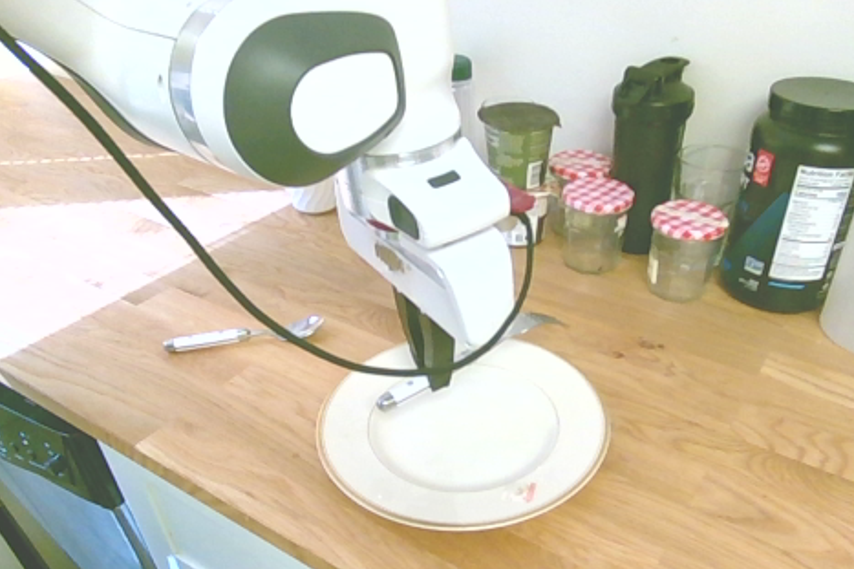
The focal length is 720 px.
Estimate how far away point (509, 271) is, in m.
0.466
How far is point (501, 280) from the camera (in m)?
0.466
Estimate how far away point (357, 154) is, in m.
0.380
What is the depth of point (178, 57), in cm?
36.1
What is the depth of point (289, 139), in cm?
35.4
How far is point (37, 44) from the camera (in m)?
0.361
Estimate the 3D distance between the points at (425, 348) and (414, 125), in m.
0.190
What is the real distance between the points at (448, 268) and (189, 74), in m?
0.173
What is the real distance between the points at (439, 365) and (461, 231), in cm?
16.8
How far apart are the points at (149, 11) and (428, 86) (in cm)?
15.3
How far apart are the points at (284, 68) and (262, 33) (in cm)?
1.8
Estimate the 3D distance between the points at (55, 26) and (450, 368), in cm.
34.7
